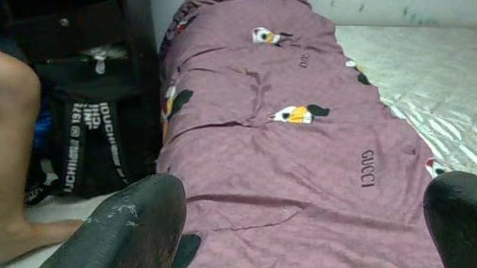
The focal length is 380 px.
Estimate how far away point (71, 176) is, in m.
1.085
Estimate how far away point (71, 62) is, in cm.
107.0
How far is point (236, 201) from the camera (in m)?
0.597
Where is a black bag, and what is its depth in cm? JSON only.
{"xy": [101, 151], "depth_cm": 111.0}
